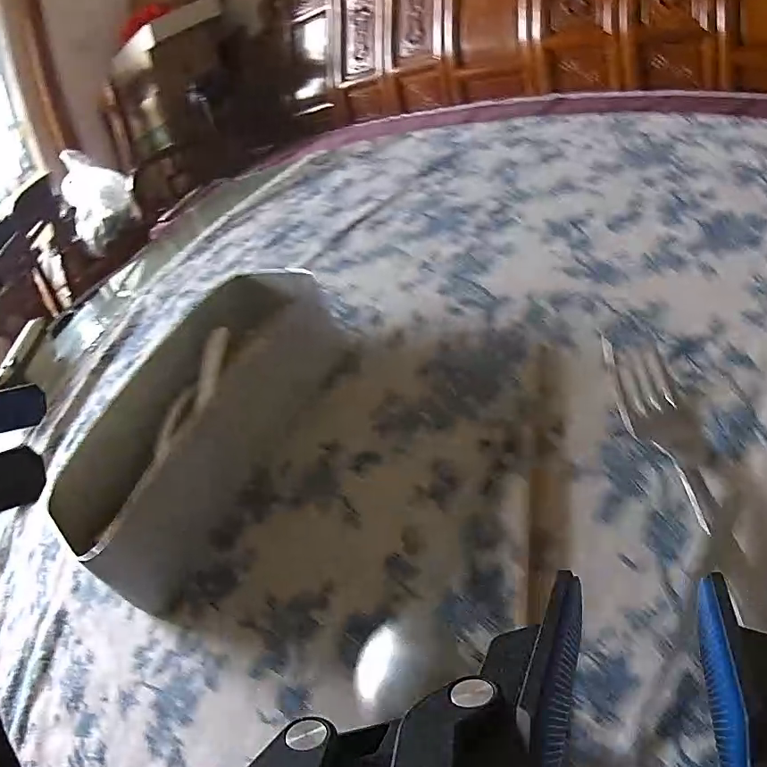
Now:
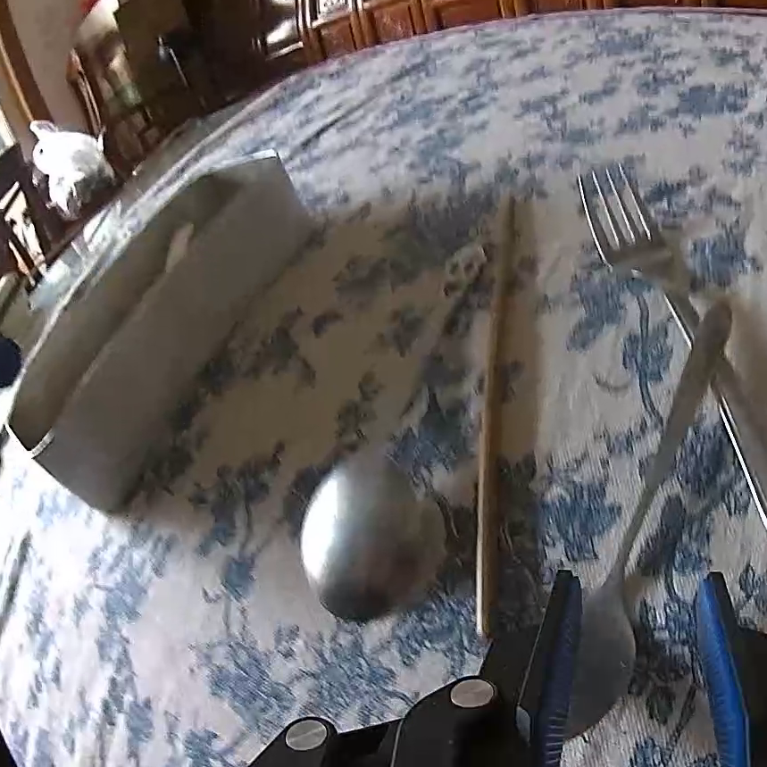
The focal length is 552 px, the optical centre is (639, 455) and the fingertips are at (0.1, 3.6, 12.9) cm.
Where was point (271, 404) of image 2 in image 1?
[317, 540]
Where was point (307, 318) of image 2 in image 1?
[347, 453]
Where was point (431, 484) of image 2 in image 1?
[473, 644]
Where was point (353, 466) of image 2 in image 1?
[404, 623]
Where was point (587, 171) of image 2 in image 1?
[613, 319]
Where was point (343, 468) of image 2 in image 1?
[394, 622]
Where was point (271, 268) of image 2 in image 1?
[308, 389]
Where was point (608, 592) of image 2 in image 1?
[629, 750]
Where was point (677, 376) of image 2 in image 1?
[691, 556]
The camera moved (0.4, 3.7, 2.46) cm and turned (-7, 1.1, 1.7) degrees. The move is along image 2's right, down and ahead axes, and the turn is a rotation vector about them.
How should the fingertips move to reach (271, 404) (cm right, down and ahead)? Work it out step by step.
In image 1: (317, 540)
Lens distortion: too large to triangulate
Depth ~ 18.9 cm
Right of the camera ~ -15.1 cm
Down from the camera ~ -2.1 cm
Offset = (right, down, depth) - fingertips = (-15.1, -2.1, 18.9) - (0.1, 3.6, 12.9) = (-15.2, -5.7, 6.0) cm
If I closed now, would that point be between the fingertips? no
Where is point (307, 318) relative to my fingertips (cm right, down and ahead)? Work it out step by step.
In image 1: (347, 453)
Lens distortion: too large to triangulate
Depth ~ 21.6 cm
Right of the camera ~ -15.3 cm
Down from the camera ~ -6.4 cm
Offset = (right, down, depth) - fingertips = (-15.3, -6.4, 21.6) - (0.1, 3.6, 12.9) = (-15.4, -10.0, 8.7) cm
If I closed now, would that point be between the fingertips? no
